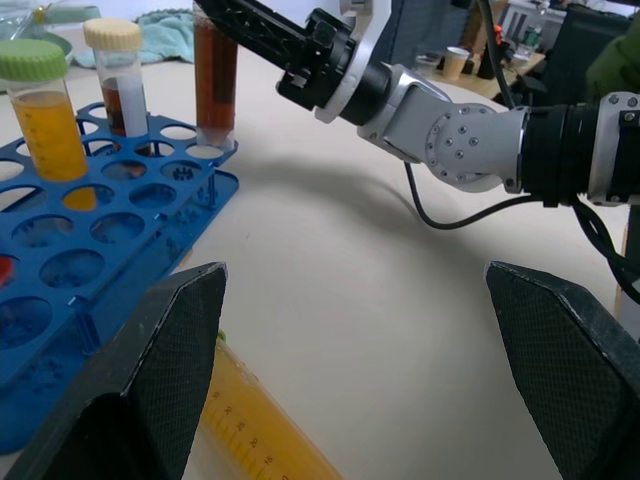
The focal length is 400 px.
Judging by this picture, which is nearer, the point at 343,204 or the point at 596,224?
the point at 596,224

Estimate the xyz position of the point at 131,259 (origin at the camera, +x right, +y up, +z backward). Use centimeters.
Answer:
(-10.1, -0.9, -21.0)

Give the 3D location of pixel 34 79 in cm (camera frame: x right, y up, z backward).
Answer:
(-14.6, 8.3, -19.8)

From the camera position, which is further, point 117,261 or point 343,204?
point 343,204

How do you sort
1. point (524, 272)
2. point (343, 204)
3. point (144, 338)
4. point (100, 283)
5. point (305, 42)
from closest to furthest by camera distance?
point (144, 338) → point (524, 272) → point (100, 283) → point (305, 42) → point (343, 204)

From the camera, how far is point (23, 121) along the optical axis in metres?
0.215

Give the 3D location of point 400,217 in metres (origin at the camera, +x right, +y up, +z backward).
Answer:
(0.068, 0.021, -0.337)

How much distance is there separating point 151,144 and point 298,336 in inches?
7.34

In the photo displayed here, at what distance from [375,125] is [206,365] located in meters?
0.231

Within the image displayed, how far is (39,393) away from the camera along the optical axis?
173mm

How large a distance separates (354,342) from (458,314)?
0.253 feet

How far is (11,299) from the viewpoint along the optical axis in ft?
0.559

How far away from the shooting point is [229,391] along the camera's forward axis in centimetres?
18.0

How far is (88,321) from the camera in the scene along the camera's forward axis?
0.183 meters

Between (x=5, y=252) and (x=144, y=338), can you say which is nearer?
(x=144, y=338)

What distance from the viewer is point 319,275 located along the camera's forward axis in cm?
27.0

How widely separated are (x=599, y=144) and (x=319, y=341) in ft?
0.627

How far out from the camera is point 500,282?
0.320 ft

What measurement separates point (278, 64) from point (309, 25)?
30 mm

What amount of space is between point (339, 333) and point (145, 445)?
17.8 centimetres

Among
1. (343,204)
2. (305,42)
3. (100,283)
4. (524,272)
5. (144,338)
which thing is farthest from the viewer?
(343,204)

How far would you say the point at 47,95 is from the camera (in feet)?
0.683

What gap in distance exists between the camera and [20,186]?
23.0cm
